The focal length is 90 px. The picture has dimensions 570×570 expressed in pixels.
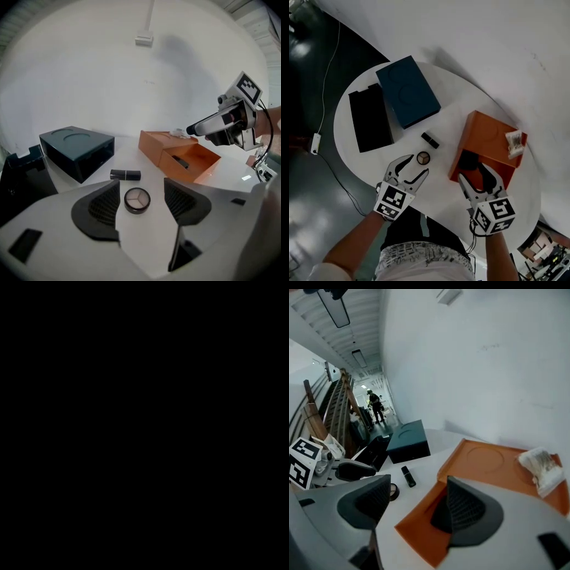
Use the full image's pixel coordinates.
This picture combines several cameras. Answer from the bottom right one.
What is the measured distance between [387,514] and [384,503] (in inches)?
6.92

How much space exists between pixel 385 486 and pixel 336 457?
1396mm

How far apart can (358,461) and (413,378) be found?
785 mm

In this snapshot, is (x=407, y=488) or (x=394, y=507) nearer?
(x=394, y=507)

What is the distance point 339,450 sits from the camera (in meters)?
0.867

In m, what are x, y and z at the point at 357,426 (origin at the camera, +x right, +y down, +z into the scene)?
(-1.854, -0.090, 2.053)

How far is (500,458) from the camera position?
0.589 feet

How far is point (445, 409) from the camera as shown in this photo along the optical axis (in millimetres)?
537

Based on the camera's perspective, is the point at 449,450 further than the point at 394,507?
Yes

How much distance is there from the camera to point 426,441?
319 millimetres

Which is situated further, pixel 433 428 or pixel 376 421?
pixel 376 421

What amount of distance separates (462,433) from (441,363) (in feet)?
1.184

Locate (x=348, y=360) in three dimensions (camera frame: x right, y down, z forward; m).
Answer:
(-2.481, -2.237, 2.017)

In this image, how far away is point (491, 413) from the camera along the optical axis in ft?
0.957

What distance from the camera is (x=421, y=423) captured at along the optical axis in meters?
0.472

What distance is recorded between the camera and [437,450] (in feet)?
1.192

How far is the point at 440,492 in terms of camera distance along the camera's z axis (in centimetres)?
18.2
